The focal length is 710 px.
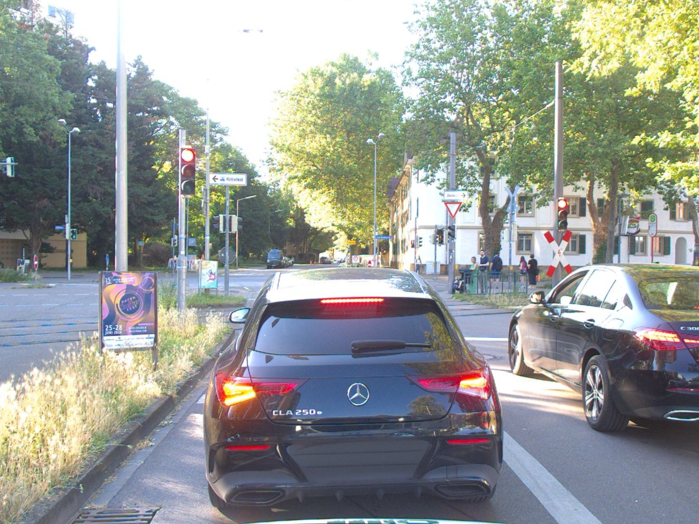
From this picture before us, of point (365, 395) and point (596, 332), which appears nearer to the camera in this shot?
point (365, 395)

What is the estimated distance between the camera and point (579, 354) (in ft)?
22.8

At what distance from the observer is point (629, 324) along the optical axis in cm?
605

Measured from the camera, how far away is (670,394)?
5.38 meters

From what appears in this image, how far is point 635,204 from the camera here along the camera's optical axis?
4941 cm

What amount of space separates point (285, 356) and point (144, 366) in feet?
16.3

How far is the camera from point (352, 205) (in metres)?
66.4

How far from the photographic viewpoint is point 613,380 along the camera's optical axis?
6.06m

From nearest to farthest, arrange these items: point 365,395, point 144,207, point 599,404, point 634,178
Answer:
point 365,395, point 599,404, point 634,178, point 144,207

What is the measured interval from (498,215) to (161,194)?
30087mm

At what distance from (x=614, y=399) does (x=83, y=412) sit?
4.28m

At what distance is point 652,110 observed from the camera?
3466cm

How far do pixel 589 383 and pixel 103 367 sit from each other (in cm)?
494

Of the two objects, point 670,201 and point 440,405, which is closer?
point 440,405

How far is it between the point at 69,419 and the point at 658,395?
453 cm

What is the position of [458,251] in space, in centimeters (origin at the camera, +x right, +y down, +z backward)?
(904, -81, -5872)

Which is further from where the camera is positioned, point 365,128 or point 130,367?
point 365,128

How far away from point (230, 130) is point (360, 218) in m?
14.8

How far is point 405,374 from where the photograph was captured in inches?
141

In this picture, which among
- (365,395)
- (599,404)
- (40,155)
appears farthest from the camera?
(40,155)

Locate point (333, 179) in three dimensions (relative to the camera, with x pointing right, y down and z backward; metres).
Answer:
(-1.40, -6.93, -62.35)

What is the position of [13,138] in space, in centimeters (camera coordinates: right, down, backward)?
(-2501, -878, -5237)

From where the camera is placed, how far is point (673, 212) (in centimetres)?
6200
